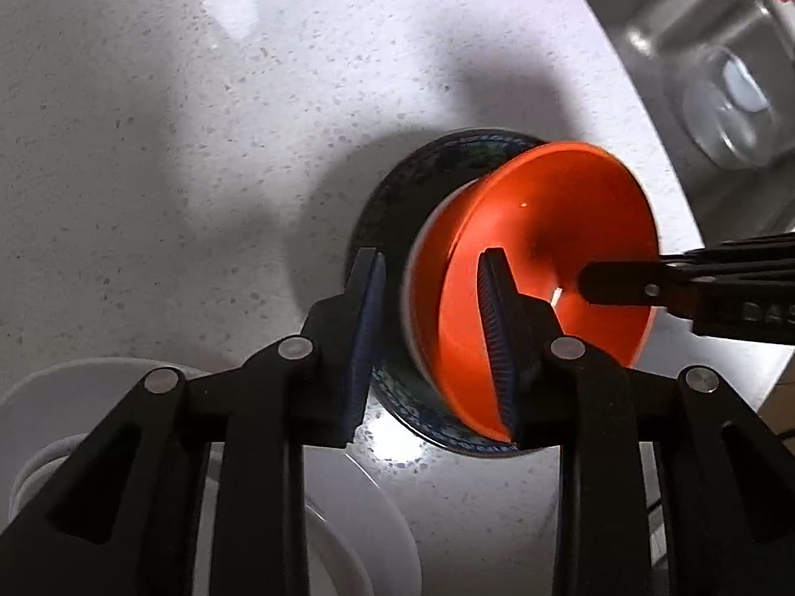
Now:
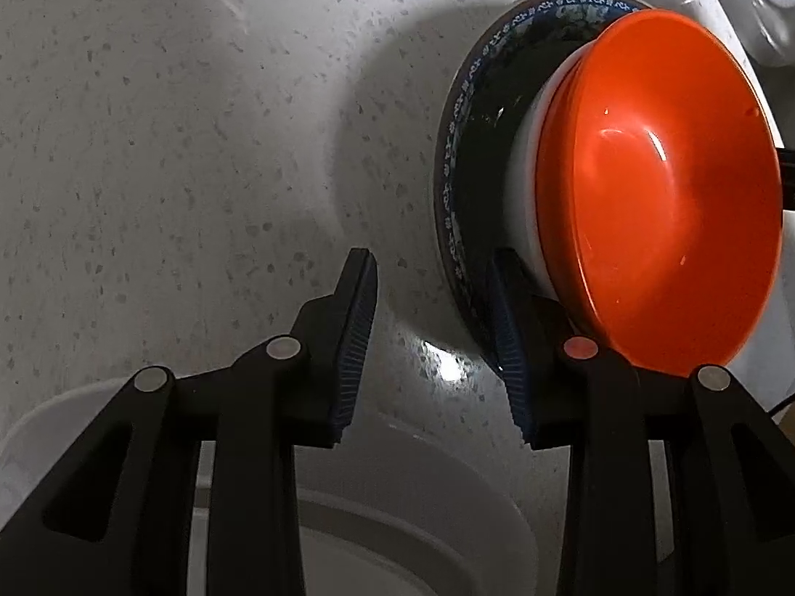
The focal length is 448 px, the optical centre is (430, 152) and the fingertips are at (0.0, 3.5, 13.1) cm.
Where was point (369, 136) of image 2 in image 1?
[316, 216]
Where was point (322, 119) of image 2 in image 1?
[284, 199]
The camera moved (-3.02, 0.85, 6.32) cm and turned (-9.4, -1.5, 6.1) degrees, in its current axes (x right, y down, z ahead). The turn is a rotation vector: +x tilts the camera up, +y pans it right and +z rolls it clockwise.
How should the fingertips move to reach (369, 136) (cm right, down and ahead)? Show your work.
Same point in image 1: (316, 216)
Lens distortion: too large to triangulate
Depth by eye ≈ 18.7 cm
Right of the camera = (x - centre x) * depth / focal length = (369 - 430) * 18.7 / 448 = -2.5 cm
Down from the camera = (y - centre y) * depth / focal length = (136 - 152) * 18.7 / 448 = -0.7 cm
Offset = (right, down, depth) - fingertips = (-2.5, -0.7, 18.7) - (0.0, 3.5, 13.1) = (-2.5, -4.2, 5.6) cm
Between the fingers? no
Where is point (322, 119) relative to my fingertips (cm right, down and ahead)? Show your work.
Same point in image 1: (284, 199)
Lens distortion: too large to triangulate
Depth by eye ≈ 18.0 cm
Right of the camera = (x - centre x) * depth / focal length = (322 - 430) * 18.0 / 448 = -4.3 cm
Down from the camera = (y - centre y) * depth / focal length = (119 - 152) * 18.0 / 448 = -1.3 cm
Offset = (right, down, depth) - fingertips = (-4.3, -1.3, 18.0) - (0.0, 3.5, 13.1) = (-4.3, -4.8, 4.9) cm
Between the fingers? no
